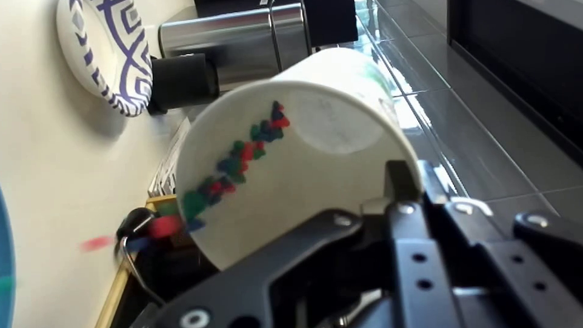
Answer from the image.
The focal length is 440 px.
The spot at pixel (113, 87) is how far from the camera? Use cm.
45.2 centimeters

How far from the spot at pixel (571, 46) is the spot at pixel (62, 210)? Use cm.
72.4 centimeters

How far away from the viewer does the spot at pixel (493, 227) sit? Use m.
0.115 meters

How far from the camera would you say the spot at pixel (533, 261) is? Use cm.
9.3 centimeters

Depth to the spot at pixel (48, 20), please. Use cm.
37.1 centimeters

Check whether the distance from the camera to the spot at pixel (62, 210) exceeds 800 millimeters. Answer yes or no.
no

